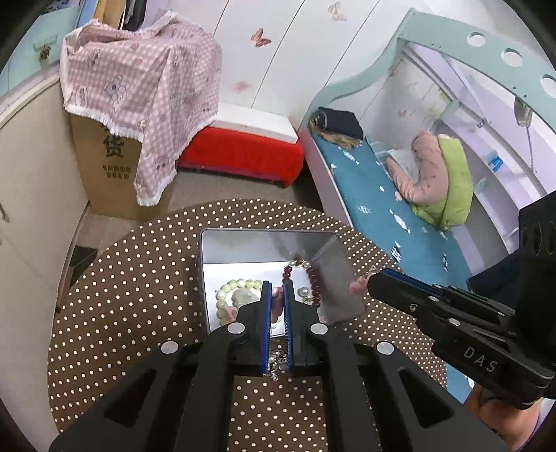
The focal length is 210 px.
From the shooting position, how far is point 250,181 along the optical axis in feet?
4.645

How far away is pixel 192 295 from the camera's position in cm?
20.1

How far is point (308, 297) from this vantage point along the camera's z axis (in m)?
0.247

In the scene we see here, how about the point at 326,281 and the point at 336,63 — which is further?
the point at 336,63

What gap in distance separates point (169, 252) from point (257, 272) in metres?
0.103

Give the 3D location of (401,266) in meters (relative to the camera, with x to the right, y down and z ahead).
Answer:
(0.540, 0.146, 0.827)

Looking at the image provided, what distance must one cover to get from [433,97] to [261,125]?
1521 millimetres

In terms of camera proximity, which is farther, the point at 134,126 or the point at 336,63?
the point at 336,63

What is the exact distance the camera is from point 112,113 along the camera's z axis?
17.46 inches

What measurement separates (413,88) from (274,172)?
135.2 centimetres

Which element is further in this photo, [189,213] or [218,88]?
[218,88]

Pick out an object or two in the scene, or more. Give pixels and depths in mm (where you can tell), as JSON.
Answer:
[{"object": "pale pink scrap", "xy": [358, 285]}, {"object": "round brown polka-dot table", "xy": [138, 278], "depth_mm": 186}, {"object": "open metal tin", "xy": [250, 245], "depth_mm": 210}, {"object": "single pearl", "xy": [305, 290], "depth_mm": 250}, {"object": "pink charm", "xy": [277, 298], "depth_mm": 121}]

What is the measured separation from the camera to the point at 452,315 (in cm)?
7.9

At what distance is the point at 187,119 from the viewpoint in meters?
0.829

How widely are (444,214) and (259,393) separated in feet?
4.862

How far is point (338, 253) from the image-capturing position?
22.7cm

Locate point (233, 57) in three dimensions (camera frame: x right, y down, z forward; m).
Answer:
(-0.280, -1.077, 0.972)

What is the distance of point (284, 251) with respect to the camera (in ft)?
0.780
